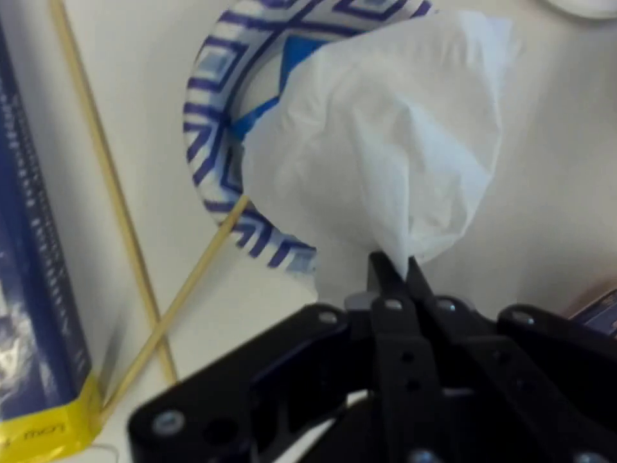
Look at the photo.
The range from the camera to the white wipe at (371, 141) is 0.146 metres.
The range from the camera to the spot at pixel (105, 21) is 0.238 metres.
The range from the camera to the spot at pixel (313, 337) is 0.111 metres.
The range from the camera to the spot at pixel (322, 24) is 0.244 metres.
The range from the camera to the spot at pixel (526, 218) is 0.307 metres.
